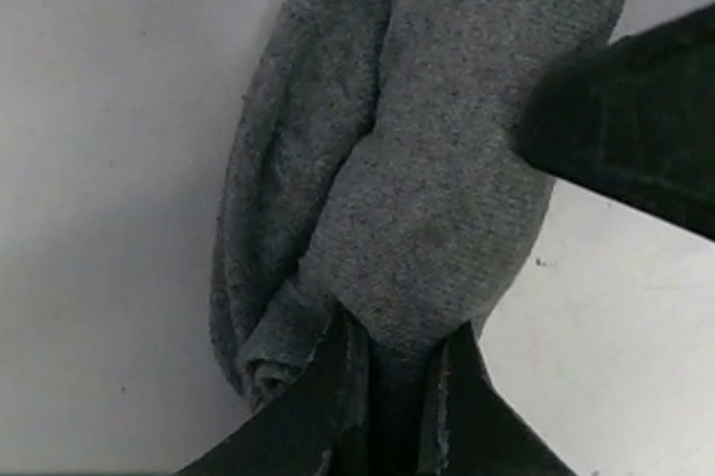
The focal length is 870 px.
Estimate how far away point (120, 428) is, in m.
0.149
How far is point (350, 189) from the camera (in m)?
0.137
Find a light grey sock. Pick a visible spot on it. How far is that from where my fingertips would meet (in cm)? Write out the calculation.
Where the fingertips would meet: at (413, 330), depth ≈ 14.9 cm
Light grey sock: at (423, 231), depth ≈ 13.0 cm
Forward = object depth − fingertip depth = 13.0 − 14.9 = -1.9 cm
Right of the fingertips ≈ 0.2 cm
Down from the fingertips ≈ -1.7 cm
Straight-line distance = √(forward² + right² + down²) = √((-1.9)² + 0.2² + (-1.7)²) = 2.6 cm
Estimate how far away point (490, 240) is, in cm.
13.2
